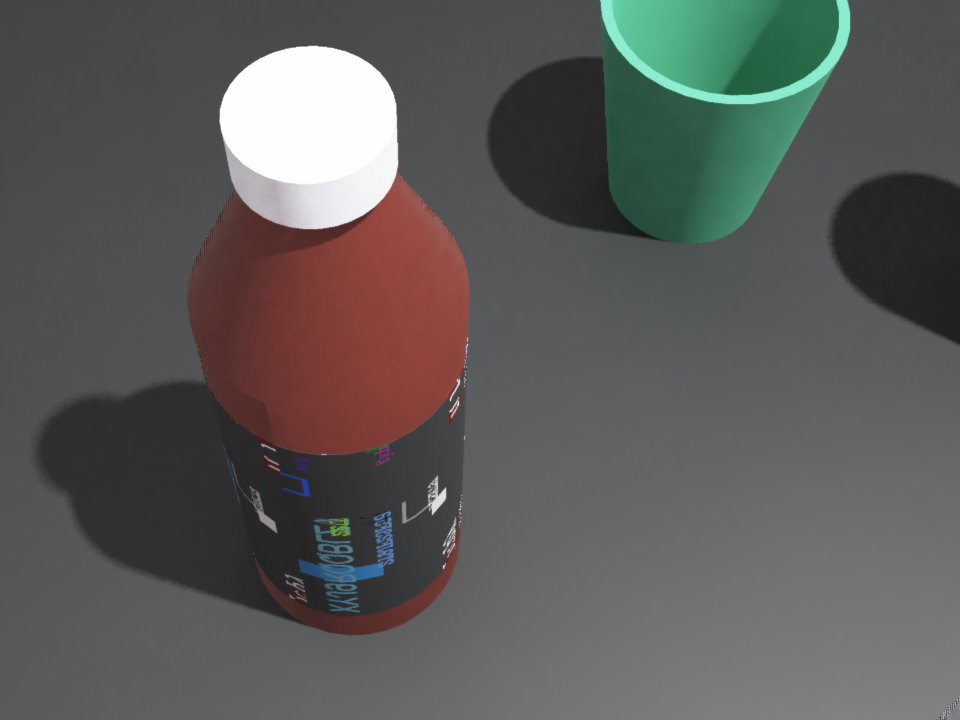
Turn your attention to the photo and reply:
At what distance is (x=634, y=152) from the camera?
42.8 cm

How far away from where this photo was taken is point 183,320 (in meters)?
0.44

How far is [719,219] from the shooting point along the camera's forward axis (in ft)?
1.47

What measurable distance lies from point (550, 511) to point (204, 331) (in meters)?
0.15

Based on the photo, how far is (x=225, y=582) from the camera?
0.40 metres

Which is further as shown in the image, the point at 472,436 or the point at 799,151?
the point at 799,151

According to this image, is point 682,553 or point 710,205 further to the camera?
point 710,205

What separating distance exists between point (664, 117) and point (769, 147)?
0.113 feet

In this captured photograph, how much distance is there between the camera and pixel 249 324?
0.908 feet

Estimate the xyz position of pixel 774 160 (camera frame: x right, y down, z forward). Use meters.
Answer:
(0.086, -0.058, 0.428)

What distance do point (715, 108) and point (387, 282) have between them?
0.15 meters

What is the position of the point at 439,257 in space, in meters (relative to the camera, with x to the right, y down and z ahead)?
(-0.008, -0.020, 0.287)

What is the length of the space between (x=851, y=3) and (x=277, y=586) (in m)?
0.29

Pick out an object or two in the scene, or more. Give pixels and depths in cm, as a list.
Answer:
- cup (701, 138): 40.4 cm

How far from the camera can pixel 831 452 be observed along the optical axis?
1.397ft

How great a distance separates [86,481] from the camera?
41.5cm

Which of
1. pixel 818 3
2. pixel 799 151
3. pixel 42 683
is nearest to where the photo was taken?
pixel 42 683

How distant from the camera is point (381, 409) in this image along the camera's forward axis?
28.9 centimetres
